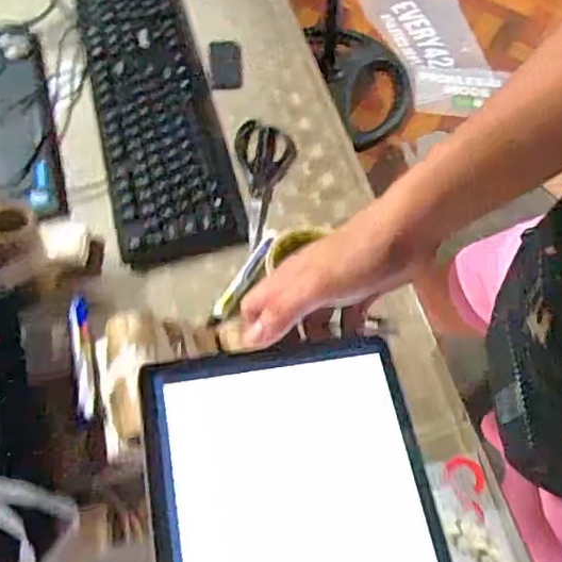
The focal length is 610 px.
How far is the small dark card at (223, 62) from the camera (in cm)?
83.1
